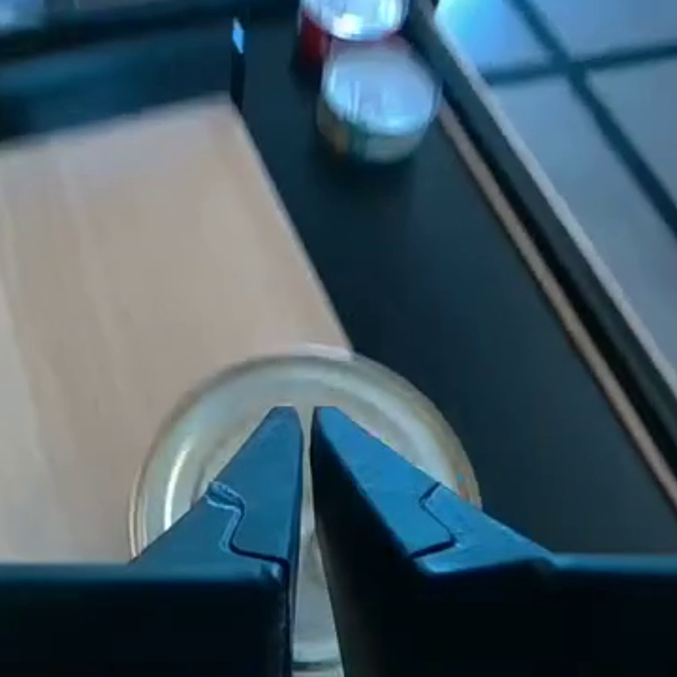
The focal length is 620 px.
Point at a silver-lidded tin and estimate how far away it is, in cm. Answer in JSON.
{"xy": [380, 91], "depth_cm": 44.4}
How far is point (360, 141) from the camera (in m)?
0.437
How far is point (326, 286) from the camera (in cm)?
40.4
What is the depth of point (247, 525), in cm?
6.4
